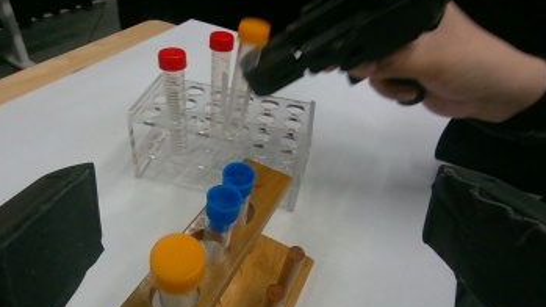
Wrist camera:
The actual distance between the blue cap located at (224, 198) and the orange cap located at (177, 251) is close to 0.037m.
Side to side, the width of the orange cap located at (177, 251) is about 0.020m.
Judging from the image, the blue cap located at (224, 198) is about 0.021m long.
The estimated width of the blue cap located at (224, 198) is 0.014m.
